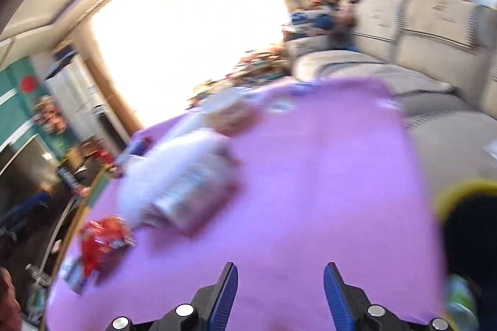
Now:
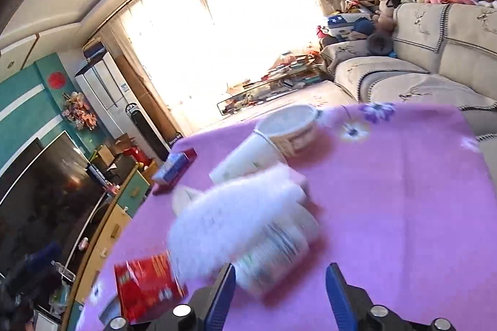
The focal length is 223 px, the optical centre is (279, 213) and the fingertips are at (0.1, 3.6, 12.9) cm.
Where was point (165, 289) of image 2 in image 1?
[116, 239]
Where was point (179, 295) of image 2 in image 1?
[127, 244]
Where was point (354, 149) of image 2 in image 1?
[279, 119]
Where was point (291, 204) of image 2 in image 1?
[207, 153]
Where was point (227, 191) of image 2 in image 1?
[161, 148]
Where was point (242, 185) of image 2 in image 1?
[174, 144]
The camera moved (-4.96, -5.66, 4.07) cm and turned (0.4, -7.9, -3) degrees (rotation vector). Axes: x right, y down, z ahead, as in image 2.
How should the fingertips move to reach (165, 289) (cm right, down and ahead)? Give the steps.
In image 1: (116, 239)
Lens distortion: too large to triangulate
Depth by eye: about 21.2 cm
Right of the camera: about -12.6 cm
Down from the camera: about 8.4 cm
From the fingertips = (right, down, depth) - fingertips = (-12.6, 8.4, 21.2) - (0.1, 3.6, 12.9) = (-12.7, 4.8, 8.3) cm
Would the fingertips close on that exact spot? no
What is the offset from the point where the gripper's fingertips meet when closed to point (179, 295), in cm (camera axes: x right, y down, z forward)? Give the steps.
In image 1: (127, 244)
Lens distortion: too large to triangulate
Depth by eye: about 21.8 cm
Right of the camera: about -11.2 cm
Down from the camera: about 9.1 cm
From the fingertips = (right, down, depth) - fingertips = (-11.2, 9.1, 21.8) - (0.1, 3.6, 12.9) = (-11.3, 5.5, 8.9) cm
Would the fingertips close on that exact spot? no
